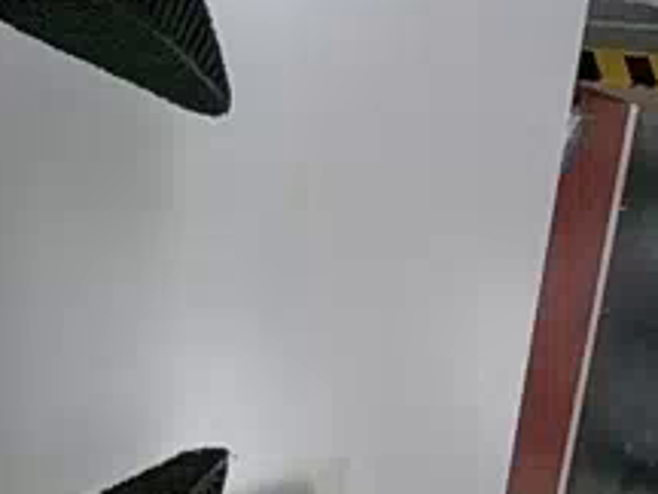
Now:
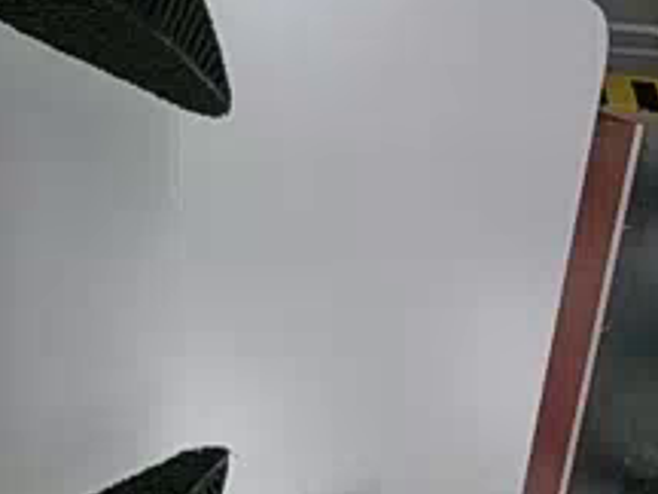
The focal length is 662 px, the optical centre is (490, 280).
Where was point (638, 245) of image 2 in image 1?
[635, 228]
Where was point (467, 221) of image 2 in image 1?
[441, 143]
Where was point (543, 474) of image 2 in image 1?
[544, 459]
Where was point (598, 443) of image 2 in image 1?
[595, 431]
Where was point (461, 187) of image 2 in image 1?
[433, 104]
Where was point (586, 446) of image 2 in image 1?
[586, 431]
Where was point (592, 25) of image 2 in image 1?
out of view
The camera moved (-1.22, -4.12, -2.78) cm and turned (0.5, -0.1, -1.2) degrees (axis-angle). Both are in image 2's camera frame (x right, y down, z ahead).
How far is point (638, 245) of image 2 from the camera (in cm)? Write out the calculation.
In image 1: (635, 228)
Lens distortion: small
With the camera's turn undone = (635, 228) rotated by (-0.5, 0.1, 1.2) degrees = (637, 237)
Parallax in y = 237 - 245 = -8 px, too small to triangulate
Depth by eye ~ 345.1 cm
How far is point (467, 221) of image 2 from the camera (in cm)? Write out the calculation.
In image 1: (441, 143)
Lens distortion: small
With the camera's turn undone = (441, 143) rotated by (-0.5, 0.1, 1.2) degrees = (445, 148)
Parallax in y = 148 - 221 = -73 px
Pixels from centre = 148 - 280 = -132 px
Depth = (focal length * move down - pixels from centre * move ahead) / parallax = (662 * (-4.12) - (-132) * (-2.78)) / (-73) = (-2727.44 - 366.96) / (-73) = -3094.4 / (-73) = 42.4 cm
